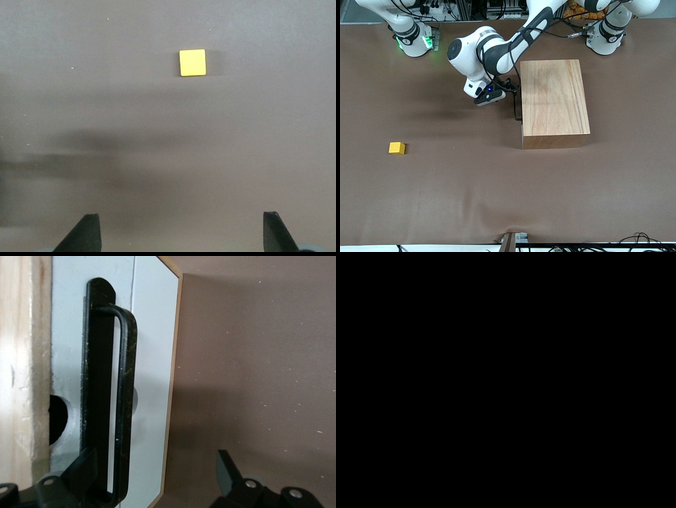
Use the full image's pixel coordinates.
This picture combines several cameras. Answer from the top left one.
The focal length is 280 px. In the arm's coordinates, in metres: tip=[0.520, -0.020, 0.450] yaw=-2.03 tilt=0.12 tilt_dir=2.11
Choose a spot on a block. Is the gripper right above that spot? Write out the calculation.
Block: at (192, 62)
Where the gripper would land: (207, 98)
Gap right in the picture: about -0.028 m
Gap up in the picture: about 0.079 m
Picture right, in the arm's axes = (cos(yaw), sin(yaw)) = (cos(-2.03), sin(-2.03)) = (-0.443, -0.896)
Picture up, in the arm's axes = (-sin(yaw), cos(yaw)) = (0.896, -0.443)
Move = gap right * picture right + gap up * picture up = -0.028 * (-0.443, -0.896) + 0.079 * (0.896, -0.443) = (0.083, -0.010) m
New position = tip + move = (0.520, -0.020) + (0.083, -0.010) = (0.603, -0.030) m
Length of the move = sqrt(0.083^2 + (-0.010)^2) = 0.084 m
Lined up (within 0.02 m)? 0.084 >= 0.02, so no
